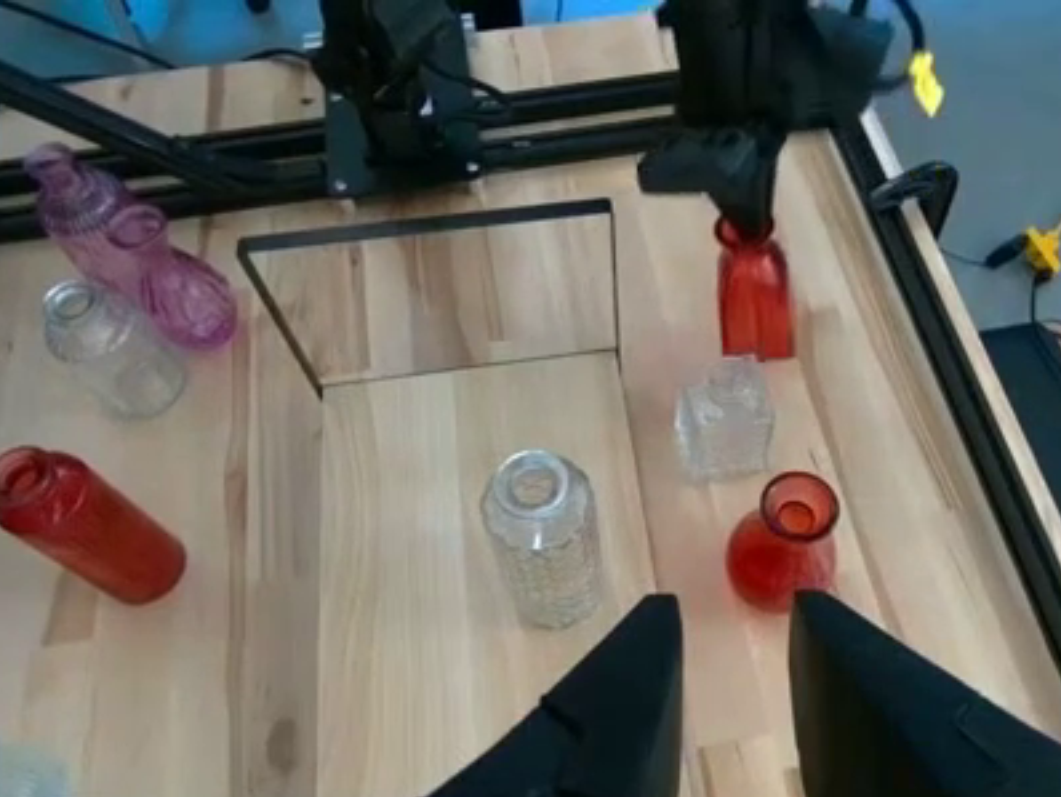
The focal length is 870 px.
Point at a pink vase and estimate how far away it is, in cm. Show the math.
Pixel: (185, 297)
Endpoints: (145, 304), (192, 257)
Size in pixels = sqrt((192 - 145)**2 + (304 - 257)**2) = 66 px
Real size ~ 4.5 cm
Distance = focal length * real size / size in pixels = 870 * 4.5 / 66 = 59.3 cm
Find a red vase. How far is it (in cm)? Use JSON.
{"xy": [782, 558], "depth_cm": 49.2}
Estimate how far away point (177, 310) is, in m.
0.605
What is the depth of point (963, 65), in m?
2.122
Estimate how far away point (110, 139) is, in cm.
63.0
